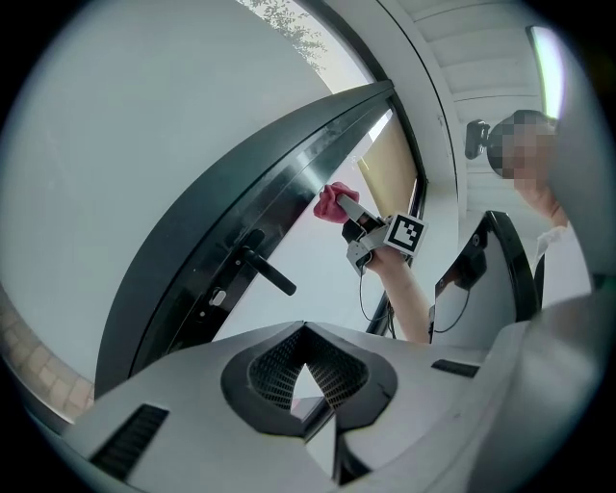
I need to know: is pixel <179, 282> over 30 cm from the camera? (yes/no) No
Compute the depth of pixel <183, 257> in camera coordinates. 15.9 cm
What's the straight distance from pixel <179, 282> over to pixel <372, 246>? 32.0 cm
